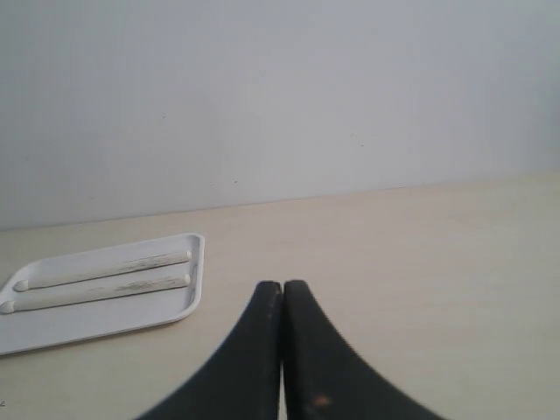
How far away from the viewer does the surface at [43, 115] sit? Reply in plain English.
Answer: 637 mm, roughly.
Range to the surface at [151, 273]? Reply in plain English.
Answer: Close to 546 mm.
Checking: how far is the surface at [500, 175] from my camera right now? Reply in plain English.
Answer: That's 674 mm.
does the surface at [67, 154] sit closer to the lens than the surface at [519, 405] does
Write 1 for yes and 0 for no.
Answer: 0
At what distance from the camera does the surface at [116, 357] appear? Reply in plain English.
Answer: Its depth is about 421 mm.
